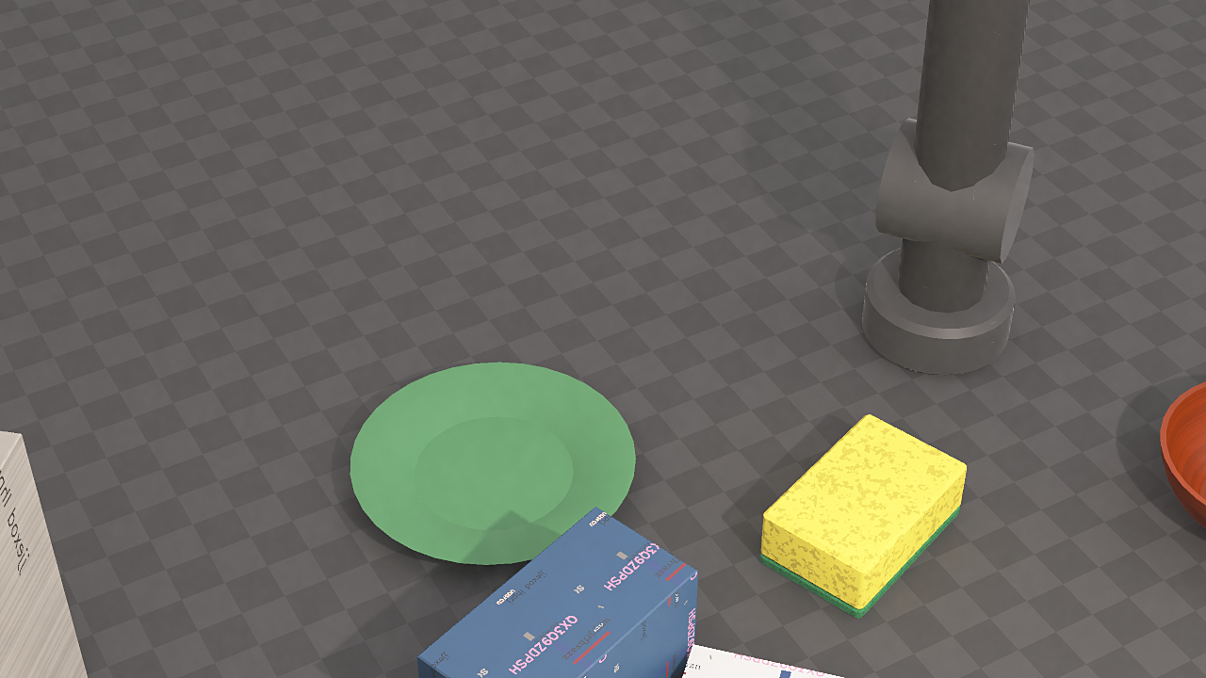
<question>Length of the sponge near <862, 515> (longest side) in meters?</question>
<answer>0.102 meters</answer>
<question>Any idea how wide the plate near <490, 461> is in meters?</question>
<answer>0.151 meters</answer>
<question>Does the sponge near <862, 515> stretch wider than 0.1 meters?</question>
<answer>no</answer>
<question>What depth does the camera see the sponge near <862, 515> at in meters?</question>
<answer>1.002 meters</answer>
